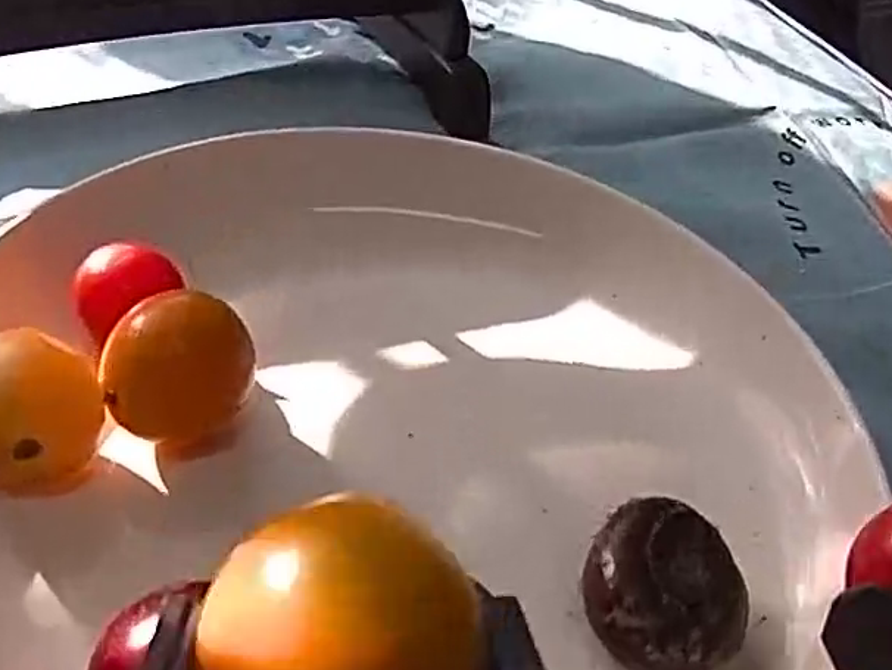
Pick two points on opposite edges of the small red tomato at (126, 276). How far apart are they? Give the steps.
Physical size ~ 2.9 cm
Edges: (75, 315), (162, 251)
Apparent size = sqrt((162 - 75)**2 + (315 - 251)**2) = 108 px
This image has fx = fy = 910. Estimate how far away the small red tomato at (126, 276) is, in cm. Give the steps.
Depth = focal length * physical size / apparent size = 910 * 2.9 / 108 = 24.4 cm
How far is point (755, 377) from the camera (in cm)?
25.1
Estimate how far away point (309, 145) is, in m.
0.293
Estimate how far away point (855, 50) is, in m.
0.891
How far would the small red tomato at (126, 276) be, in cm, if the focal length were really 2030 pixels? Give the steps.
Depth = focal length * physical size / apparent size = 2030 * 2.9 / 108 = 54.5 cm
